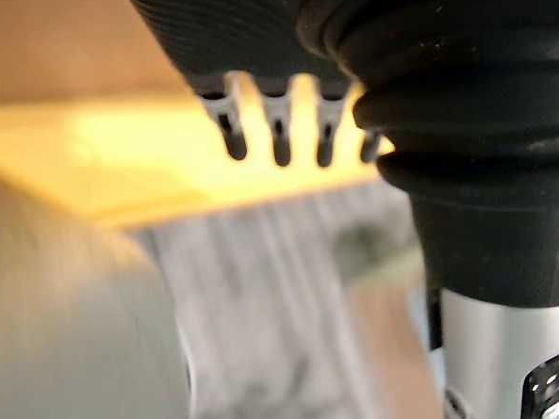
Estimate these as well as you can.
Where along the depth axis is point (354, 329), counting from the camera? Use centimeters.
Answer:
65.9
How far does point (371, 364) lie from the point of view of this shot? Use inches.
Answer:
24.7
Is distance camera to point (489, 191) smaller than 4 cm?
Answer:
no
